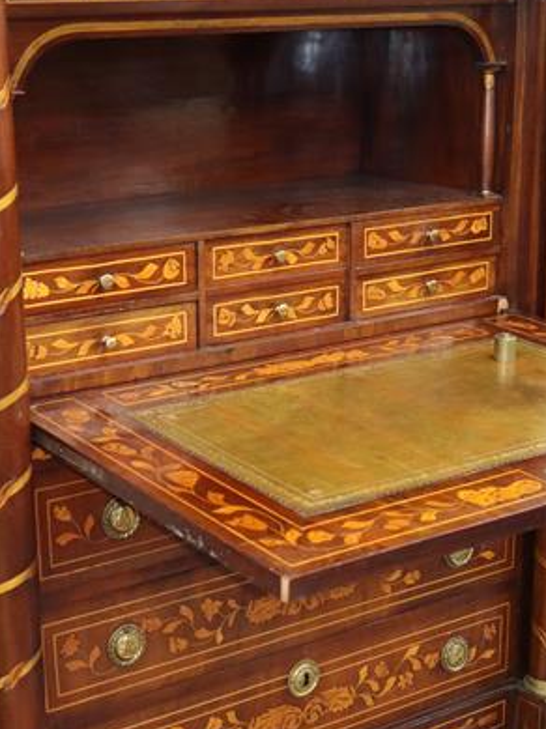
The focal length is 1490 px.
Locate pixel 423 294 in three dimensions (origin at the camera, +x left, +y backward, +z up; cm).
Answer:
(-25, -247, 12)

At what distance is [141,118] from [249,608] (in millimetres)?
841

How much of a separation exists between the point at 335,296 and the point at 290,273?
102mm

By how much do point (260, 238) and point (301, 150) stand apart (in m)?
0.52

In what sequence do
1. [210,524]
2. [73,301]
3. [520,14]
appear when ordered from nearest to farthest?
[210,524], [73,301], [520,14]

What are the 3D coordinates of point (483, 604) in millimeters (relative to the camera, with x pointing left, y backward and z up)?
(-371, -2628, -424)

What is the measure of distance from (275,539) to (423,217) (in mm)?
936

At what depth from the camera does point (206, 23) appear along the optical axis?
210 cm

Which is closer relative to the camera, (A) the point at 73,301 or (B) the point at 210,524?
(B) the point at 210,524

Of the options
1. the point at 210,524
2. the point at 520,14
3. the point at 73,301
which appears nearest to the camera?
the point at 210,524

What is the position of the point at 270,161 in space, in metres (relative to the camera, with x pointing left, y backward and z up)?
(0.00, -2.69, 0.36)

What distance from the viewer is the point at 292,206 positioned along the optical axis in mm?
2446

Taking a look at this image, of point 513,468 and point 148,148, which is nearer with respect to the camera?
point 513,468

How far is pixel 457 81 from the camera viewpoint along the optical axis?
2567 mm

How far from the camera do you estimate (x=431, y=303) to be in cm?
248

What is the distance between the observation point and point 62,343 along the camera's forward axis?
2.09m

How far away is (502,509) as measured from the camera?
174 centimetres

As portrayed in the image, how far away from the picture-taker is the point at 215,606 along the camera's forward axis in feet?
7.52

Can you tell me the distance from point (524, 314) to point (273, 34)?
66cm

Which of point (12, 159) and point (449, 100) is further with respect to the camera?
point (449, 100)

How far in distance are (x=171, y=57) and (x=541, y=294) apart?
0.75m

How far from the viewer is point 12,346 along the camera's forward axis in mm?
1953

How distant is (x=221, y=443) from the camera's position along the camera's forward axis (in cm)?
192
